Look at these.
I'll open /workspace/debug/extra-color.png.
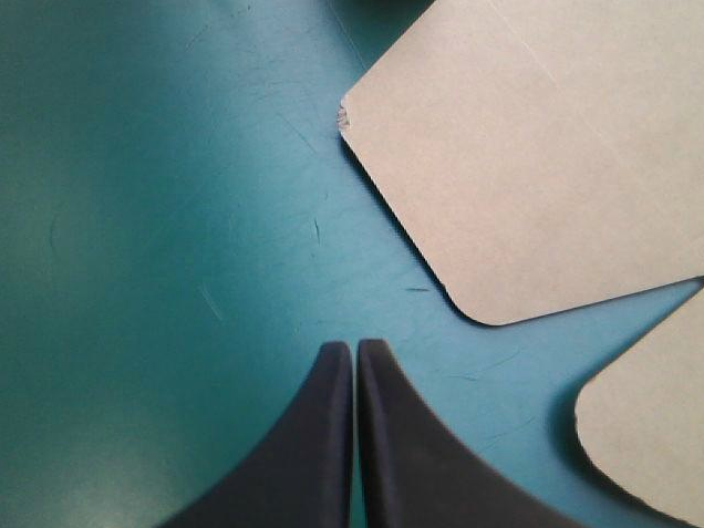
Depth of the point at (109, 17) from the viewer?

24.2 cm

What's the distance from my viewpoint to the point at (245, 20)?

24.1 cm

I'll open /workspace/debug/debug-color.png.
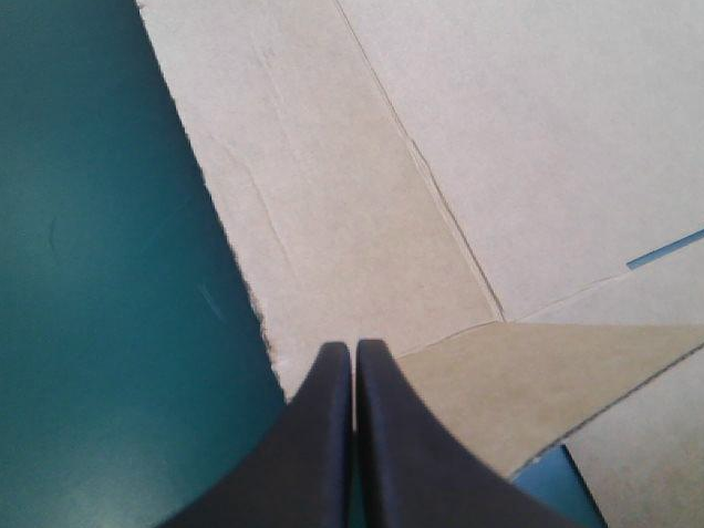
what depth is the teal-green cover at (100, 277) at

21.4 cm

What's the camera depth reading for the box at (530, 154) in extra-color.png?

22.6 cm

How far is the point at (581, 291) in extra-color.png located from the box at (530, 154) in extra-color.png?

5.9 cm

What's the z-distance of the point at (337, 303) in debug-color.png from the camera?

21.1 cm

